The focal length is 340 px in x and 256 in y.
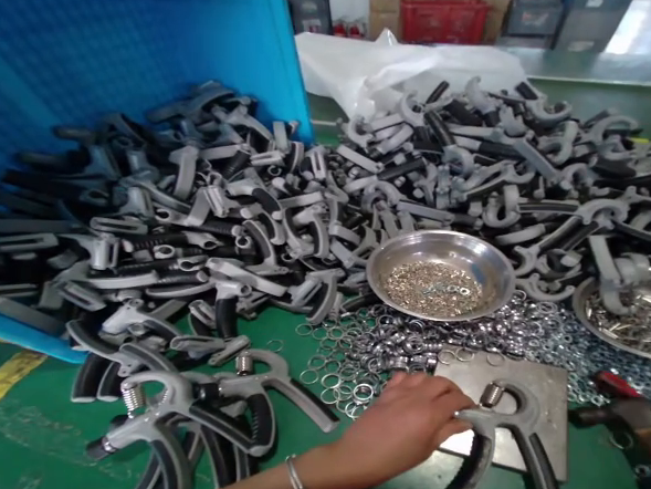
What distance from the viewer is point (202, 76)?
72.3 centimetres

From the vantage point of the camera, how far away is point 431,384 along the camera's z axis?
11.65 inches

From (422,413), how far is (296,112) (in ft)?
2.18

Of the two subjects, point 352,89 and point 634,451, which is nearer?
point 634,451

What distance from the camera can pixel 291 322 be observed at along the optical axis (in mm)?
467

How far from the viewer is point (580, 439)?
281 mm

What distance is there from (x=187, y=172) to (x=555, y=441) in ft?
2.08

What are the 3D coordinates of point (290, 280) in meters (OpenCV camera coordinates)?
(-0.047, 0.073, 0.521)

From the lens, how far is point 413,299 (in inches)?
17.06

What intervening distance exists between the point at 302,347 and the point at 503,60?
1016 millimetres

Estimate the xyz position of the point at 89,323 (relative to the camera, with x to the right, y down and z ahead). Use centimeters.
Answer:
(-27.8, 13.2, 45.5)

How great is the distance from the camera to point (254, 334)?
1.517 feet

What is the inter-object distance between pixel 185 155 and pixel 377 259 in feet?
1.08

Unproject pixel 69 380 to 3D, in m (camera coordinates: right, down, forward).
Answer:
(-0.301, 0.221, 0.441)

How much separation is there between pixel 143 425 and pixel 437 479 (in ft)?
0.94

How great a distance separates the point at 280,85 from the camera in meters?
0.66

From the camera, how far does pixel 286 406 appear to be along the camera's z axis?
1.199 feet

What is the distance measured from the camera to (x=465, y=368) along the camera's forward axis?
0.36m

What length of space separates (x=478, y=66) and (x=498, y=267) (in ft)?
2.42
